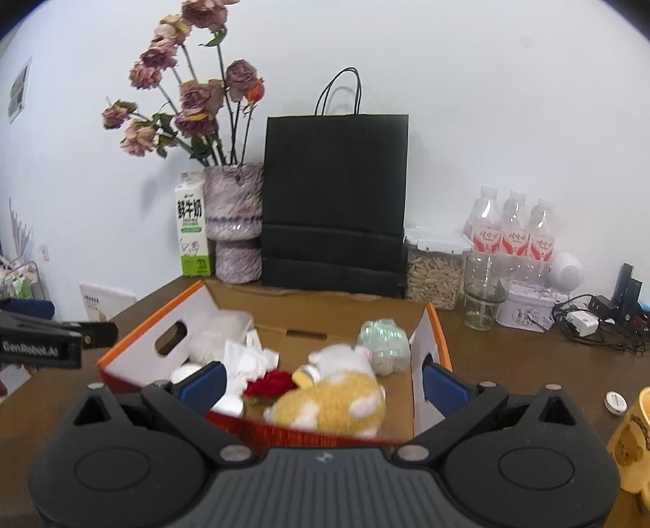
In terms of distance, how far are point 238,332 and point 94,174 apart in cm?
91.9

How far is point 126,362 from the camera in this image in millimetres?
266

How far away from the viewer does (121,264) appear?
863mm

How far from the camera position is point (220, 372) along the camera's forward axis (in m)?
0.121

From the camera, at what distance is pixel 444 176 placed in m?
0.522

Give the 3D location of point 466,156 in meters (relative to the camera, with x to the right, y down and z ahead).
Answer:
(0.271, -0.265, 0.492)

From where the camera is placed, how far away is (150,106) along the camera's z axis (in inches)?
24.18

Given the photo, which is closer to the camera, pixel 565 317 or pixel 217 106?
pixel 217 106

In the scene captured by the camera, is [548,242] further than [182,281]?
No

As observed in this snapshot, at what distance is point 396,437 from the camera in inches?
10.56

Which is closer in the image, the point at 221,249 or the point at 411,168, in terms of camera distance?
the point at 411,168

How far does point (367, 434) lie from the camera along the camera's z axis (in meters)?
0.230

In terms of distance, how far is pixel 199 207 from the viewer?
1.925 feet

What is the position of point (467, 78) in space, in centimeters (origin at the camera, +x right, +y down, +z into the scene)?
(27.3, -41.6, 42.5)

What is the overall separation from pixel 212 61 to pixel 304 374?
731 millimetres

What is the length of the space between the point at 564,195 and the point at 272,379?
0.635 meters

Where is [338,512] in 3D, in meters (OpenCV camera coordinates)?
(0.002, 0.036, 0.041)

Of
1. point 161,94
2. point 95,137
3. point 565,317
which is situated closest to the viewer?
point 565,317

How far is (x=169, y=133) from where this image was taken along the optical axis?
49.3 centimetres

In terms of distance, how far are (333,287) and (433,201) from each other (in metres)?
0.261

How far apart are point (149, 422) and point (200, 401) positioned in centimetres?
3.0

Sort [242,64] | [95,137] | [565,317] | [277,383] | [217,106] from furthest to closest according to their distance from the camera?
[95,137], [565,317], [217,106], [242,64], [277,383]

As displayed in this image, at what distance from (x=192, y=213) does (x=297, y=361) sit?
1.375 feet
